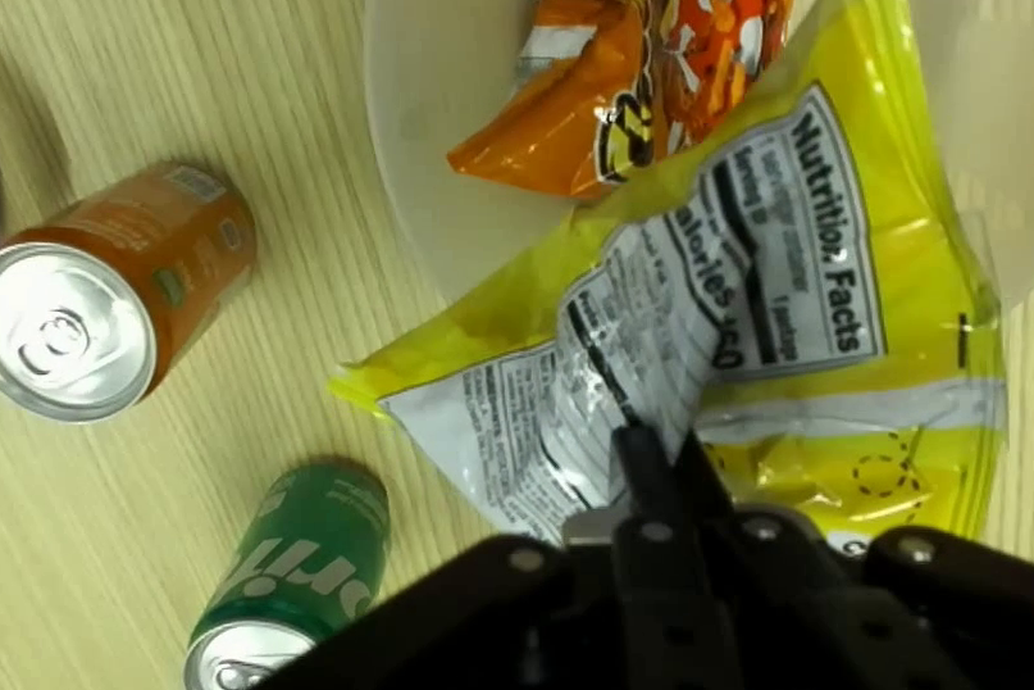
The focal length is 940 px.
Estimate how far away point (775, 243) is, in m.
0.15
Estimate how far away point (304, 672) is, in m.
0.10
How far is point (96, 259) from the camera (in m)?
0.25
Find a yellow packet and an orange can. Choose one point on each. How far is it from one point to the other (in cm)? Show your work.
Yellow packet: pixel (754, 302), depth ≈ 15.5 cm
Orange can: pixel (99, 293), depth ≈ 25.8 cm
Difference across the image ≈ 15.1 cm
Depth difference = 25.8 - 15.5 = 10.3 cm
Distance = √(difference across the image² + depth difference²) = √(15.1² + 10.3²) = 18.3 cm
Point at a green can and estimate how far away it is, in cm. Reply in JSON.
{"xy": [304, 581], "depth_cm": 31.5}
